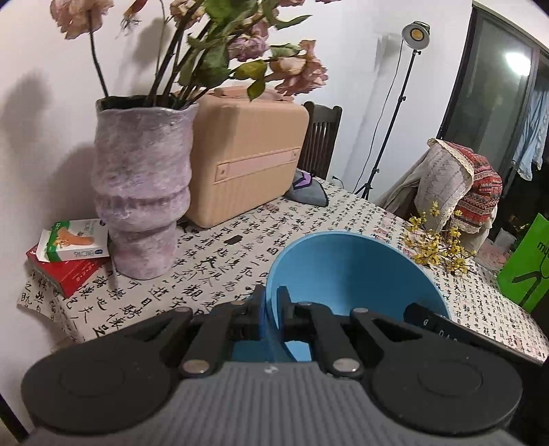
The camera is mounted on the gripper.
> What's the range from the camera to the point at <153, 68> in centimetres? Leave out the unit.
34.4
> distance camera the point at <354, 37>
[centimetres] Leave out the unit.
97.9
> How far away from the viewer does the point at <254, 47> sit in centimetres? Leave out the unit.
26.7
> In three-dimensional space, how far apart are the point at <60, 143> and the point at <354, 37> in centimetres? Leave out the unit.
131.3
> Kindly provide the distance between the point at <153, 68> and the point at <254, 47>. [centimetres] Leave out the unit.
20.2
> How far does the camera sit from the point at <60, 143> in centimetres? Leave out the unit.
27.4
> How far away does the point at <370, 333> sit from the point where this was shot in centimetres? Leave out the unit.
7.6
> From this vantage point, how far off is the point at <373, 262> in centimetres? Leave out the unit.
21.5
